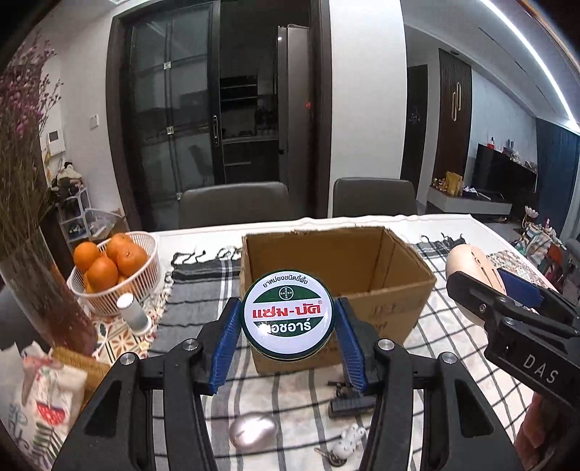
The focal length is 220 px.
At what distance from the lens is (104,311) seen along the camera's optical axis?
0.33 m

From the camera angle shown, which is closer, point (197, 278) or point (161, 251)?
point (197, 278)

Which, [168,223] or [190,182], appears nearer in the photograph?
[190,182]

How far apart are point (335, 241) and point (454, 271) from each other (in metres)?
0.23

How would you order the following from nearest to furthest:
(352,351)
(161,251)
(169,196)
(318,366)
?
(352,351), (318,366), (161,251), (169,196)

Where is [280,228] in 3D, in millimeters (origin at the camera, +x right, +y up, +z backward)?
(-20, 54, -660)

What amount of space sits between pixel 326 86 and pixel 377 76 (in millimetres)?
393

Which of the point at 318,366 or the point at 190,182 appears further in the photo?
the point at 190,182

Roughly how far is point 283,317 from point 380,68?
5.580ft

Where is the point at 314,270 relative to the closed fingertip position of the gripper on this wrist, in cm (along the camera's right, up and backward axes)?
(4.5, -0.6, -23.5)

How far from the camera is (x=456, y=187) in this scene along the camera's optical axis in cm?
206.6

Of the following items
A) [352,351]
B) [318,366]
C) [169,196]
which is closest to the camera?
[352,351]

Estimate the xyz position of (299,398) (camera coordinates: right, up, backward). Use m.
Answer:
(0.016, -0.205, -0.250)

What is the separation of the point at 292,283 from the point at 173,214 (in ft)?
5.70

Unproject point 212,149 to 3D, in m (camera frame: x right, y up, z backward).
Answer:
(-0.506, 0.658, -1.346)

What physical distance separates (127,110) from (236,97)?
5.010ft

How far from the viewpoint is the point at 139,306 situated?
12.68 inches

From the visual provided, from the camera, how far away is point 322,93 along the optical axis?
45.38 inches

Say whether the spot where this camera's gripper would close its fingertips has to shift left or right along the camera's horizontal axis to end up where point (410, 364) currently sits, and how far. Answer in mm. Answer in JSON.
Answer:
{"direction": "right", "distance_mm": 43}

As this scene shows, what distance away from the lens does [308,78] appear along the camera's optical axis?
126.8cm

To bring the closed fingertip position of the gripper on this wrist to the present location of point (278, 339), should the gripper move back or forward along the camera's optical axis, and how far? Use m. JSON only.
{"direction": "back", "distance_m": 0.032}

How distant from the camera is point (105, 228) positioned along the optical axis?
120.6 centimetres

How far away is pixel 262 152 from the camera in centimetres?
251.1

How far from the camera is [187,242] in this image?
59.7cm

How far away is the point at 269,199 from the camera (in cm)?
68.9

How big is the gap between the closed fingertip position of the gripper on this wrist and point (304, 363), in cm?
18.7

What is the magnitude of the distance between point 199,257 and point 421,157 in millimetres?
3137
